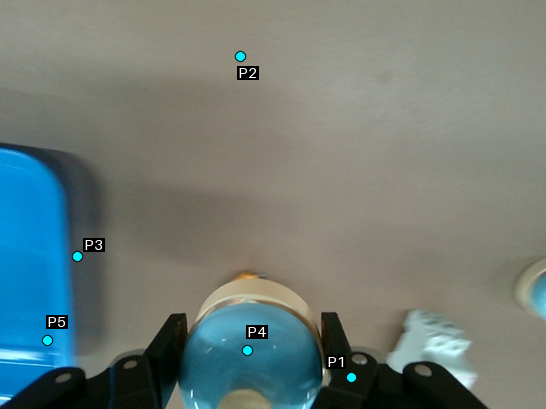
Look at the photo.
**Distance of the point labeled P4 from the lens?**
Depth: 12.0 cm.

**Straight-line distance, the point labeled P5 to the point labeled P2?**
34.1 cm or so.

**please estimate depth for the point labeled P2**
About 25.8 cm.

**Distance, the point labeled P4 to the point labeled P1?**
Somewhere around 3.8 cm.

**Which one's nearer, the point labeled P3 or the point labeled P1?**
That would be the point labeled P1.

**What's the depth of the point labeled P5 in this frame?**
Somewhere near 33.9 cm.

